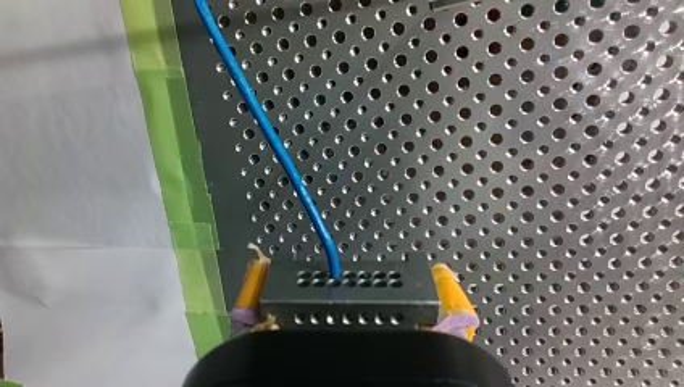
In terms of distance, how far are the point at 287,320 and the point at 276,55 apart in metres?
0.270

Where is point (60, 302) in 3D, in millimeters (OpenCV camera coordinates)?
(-292, 98, 503)

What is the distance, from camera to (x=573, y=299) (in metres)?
0.377

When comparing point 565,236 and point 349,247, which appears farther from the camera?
point 349,247

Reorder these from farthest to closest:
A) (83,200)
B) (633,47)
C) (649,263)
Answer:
(83,200) → (649,263) → (633,47)

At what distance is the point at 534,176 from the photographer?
0.342m

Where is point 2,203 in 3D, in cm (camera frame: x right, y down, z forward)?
(-33.3, -0.3, 47.5)

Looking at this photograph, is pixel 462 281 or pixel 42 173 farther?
pixel 42 173

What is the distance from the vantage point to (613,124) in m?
0.319

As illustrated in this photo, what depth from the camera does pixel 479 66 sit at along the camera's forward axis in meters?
0.322

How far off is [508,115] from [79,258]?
40.8 centimetres

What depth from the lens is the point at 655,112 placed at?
0.311 metres

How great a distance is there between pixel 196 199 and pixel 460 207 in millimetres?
214

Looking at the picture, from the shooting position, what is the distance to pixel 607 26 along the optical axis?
29.8cm

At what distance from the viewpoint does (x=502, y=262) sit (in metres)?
0.373

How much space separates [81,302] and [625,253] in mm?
492

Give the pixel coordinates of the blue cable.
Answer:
[273,139]

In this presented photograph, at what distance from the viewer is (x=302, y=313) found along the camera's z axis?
11.0 cm

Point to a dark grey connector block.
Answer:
[350, 291]
